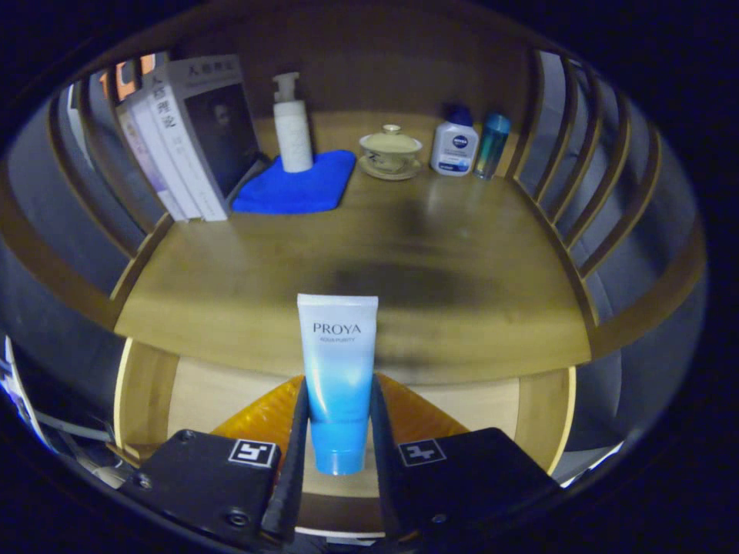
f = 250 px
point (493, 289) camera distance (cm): 20.9
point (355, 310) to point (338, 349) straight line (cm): 2.4
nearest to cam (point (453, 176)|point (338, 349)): point (338, 349)
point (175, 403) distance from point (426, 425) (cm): 33.9
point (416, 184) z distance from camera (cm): 31.0
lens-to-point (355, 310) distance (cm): 11.3
